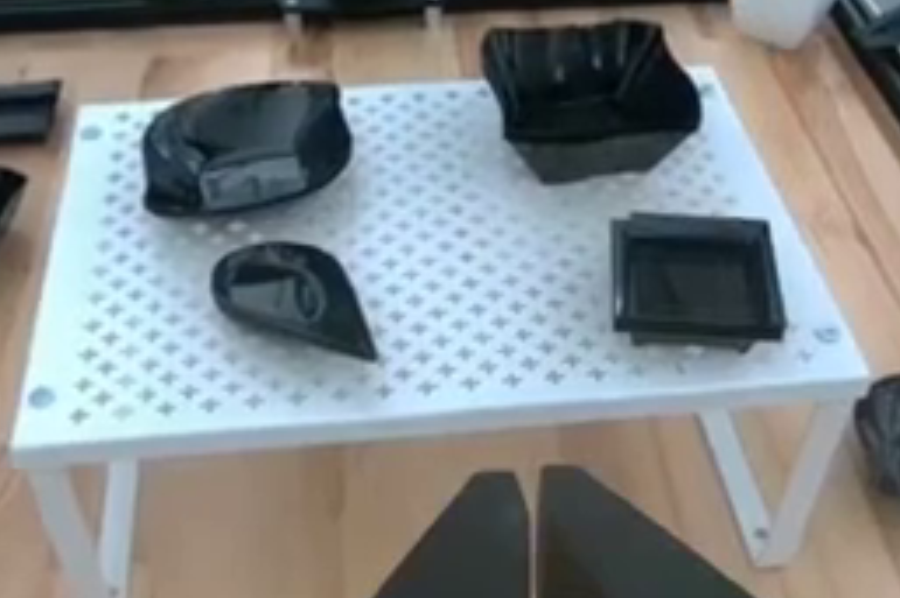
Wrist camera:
<question>Direction check: does moving the small black plate @ 695,264 to the teardrop-shaped mini plate @ 281,292 mean going left or right in the image?</question>
<answer>Left</answer>
<question>With an aperture of 14 cm, is the gripper too narrow for the small black plate @ 695,264?</question>
<answer>Nope</answer>
